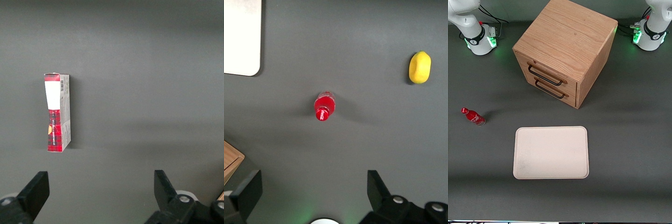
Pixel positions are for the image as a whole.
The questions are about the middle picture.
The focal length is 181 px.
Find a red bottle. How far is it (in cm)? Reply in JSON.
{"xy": [324, 106], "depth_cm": 39.1}
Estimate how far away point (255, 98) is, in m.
0.57
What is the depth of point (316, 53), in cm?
52.2
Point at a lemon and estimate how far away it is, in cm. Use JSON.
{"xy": [420, 67], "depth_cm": 46.8}
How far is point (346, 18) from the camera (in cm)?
49.3
